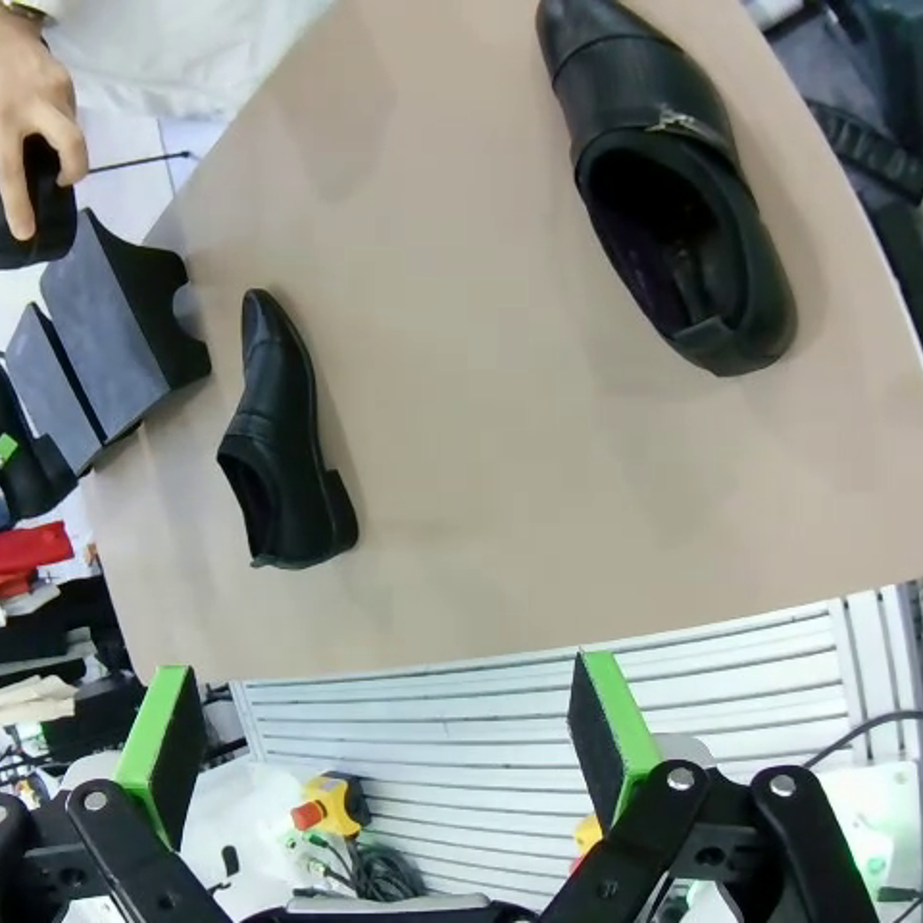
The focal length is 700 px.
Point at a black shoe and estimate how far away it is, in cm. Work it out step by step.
Position in the image: (295, 504)
Edges: (221, 445), (316, 418)
Span in pixels = √((316 − 221)² + (445 − 418)²) = 99 px
Real span ≈ 9.1 cm
Distance from the camera = focal length × real span ÷ span in pixels = 700 × 9.1 ÷ 99 = 64.3 cm
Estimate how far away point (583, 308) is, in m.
0.440
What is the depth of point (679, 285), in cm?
35.4
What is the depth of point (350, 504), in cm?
64.5
